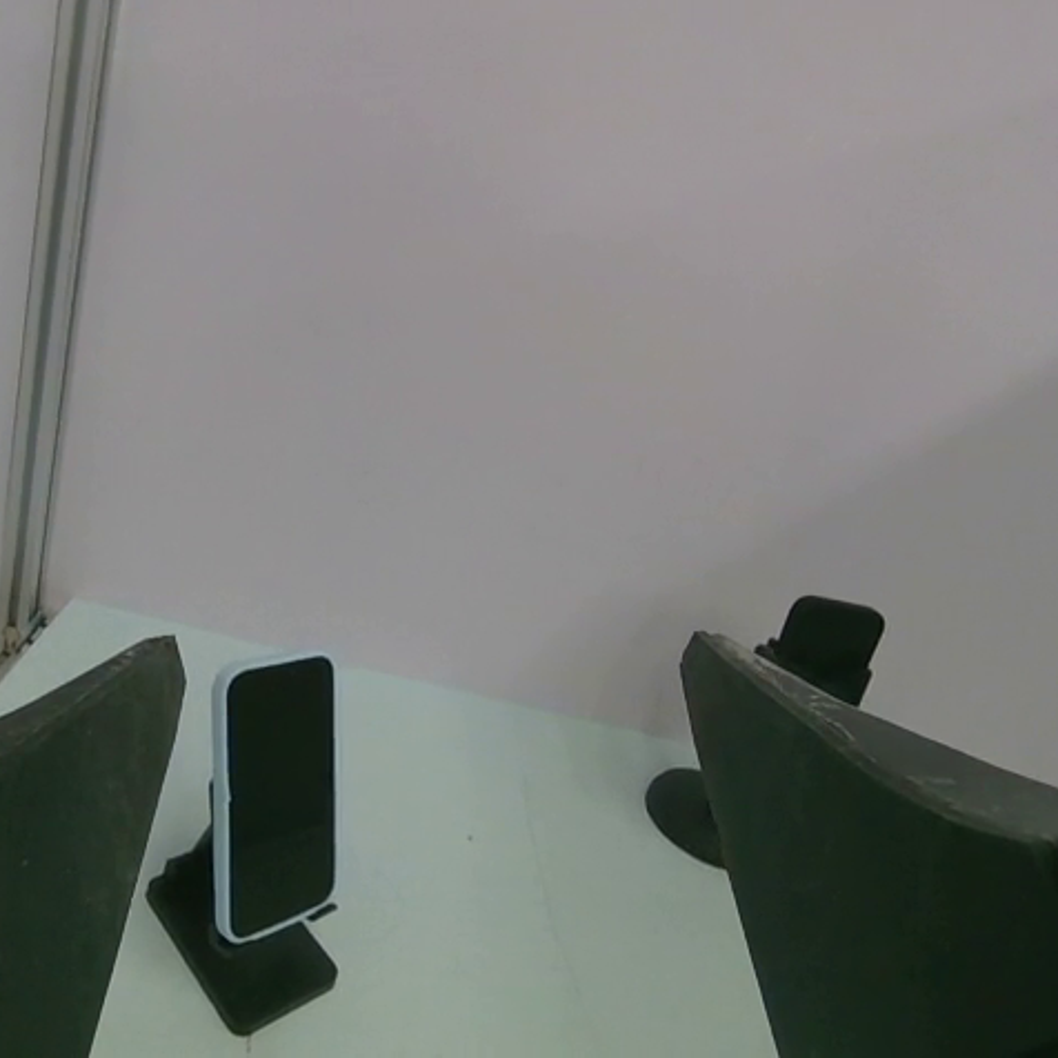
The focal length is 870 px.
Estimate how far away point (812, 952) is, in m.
0.098
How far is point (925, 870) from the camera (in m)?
0.075
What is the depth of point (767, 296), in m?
0.693
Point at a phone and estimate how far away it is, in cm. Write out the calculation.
Position in the image: (272, 703)
Endpoints: (273, 659), (277, 930)
Span in pixels = √((277 - 273)² + (930 - 659)²) = 271 px
Actual span ≈ 15.1 cm
Depth = focal length · actual span / span in pixels = 870 · 15.1 / 271 = 48.5 cm
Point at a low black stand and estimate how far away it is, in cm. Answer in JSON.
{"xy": [267, 979], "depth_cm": 48.7}
